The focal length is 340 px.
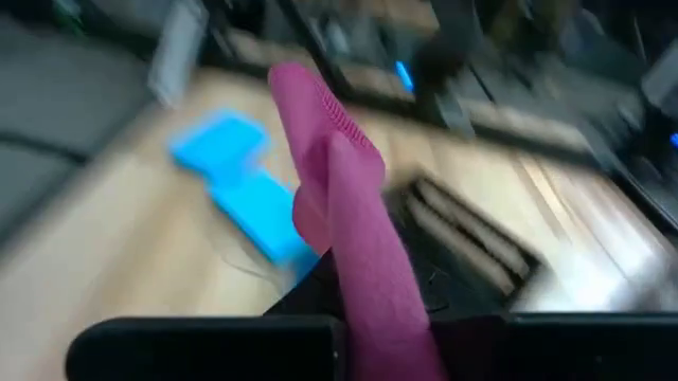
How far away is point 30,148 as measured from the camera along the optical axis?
0.326m

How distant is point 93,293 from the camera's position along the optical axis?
0.240 metres

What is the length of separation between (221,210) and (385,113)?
33.3 cm

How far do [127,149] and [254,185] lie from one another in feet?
0.468

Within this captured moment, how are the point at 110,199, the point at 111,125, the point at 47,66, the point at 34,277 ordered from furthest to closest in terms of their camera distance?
1. the point at 47,66
2. the point at 111,125
3. the point at 110,199
4. the point at 34,277

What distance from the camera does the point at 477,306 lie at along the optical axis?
2.44 inches

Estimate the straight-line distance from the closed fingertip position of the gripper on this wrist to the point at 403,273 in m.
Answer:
0.038

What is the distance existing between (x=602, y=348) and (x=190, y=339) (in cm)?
4.1

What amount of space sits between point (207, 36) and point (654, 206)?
723 mm

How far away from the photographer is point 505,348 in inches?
1.42

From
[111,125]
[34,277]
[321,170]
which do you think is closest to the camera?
[321,170]

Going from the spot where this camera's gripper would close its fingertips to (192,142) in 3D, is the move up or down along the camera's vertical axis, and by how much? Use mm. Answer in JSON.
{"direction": "up", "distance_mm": 69}

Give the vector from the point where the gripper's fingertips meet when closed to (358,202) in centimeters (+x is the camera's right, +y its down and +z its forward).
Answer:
(-0.6, -1.5, -3.0)

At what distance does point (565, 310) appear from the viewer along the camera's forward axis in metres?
0.353

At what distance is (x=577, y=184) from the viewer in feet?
1.832

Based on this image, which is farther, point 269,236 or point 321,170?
point 269,236

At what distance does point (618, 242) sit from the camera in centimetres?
45.4

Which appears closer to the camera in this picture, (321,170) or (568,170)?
(321,170)

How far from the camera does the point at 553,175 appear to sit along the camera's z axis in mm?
563

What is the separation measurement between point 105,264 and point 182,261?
0.177ft

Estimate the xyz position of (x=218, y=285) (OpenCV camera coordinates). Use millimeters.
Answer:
(-92, 76, 268)

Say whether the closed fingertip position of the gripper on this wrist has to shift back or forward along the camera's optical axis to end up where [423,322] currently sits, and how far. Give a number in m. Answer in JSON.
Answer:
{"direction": "back", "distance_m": 0.051}

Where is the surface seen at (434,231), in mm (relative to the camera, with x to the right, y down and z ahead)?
(103, 45, 362)

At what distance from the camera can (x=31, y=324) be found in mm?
216

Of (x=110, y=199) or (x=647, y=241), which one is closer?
(x=110, y=199)

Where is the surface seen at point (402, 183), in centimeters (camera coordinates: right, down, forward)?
(6.8, -0.5, 36.3)

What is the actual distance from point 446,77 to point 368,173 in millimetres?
496
